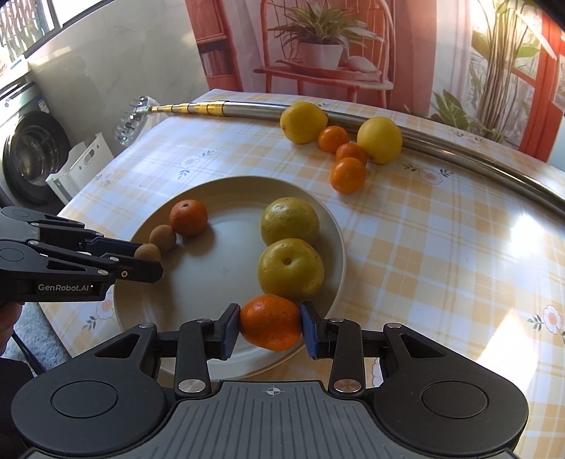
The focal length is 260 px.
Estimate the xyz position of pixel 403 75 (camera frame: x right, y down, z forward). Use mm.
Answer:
(352, -457, 530)

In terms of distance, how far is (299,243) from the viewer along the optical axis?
17.5 cm

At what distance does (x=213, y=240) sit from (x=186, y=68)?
47.52 inches

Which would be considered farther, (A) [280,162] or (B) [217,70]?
(B) [217,70]

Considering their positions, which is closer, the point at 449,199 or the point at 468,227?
the point at 468,227

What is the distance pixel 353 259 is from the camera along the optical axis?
0.217m

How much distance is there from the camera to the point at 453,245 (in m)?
0.206

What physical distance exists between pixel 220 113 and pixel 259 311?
16.22 inches

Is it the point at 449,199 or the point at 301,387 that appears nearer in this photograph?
the point at 301,387

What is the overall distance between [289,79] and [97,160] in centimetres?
90.1

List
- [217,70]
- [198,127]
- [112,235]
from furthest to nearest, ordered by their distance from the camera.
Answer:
1. [217,70]
2. [198,127]
3. [112,235]

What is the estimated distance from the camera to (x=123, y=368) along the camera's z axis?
58mm

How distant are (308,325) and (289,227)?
98 millimetres

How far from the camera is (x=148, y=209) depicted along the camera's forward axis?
0.988 ft

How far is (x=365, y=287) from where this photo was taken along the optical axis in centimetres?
20.0

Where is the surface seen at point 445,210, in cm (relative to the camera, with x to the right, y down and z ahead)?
(18.3, -3.8, 23.3)

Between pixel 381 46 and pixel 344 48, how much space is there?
0.351 ft

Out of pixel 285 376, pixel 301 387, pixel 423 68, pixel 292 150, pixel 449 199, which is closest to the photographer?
pixel 301 387

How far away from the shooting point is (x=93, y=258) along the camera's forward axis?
0.484 ft

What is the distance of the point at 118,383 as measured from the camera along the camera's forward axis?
2.03 inches

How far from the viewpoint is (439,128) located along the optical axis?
34.2 centimetres

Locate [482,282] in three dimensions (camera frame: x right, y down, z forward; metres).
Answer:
(0.187, 0.032, 0.176)

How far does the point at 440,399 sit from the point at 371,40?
768 millimetres
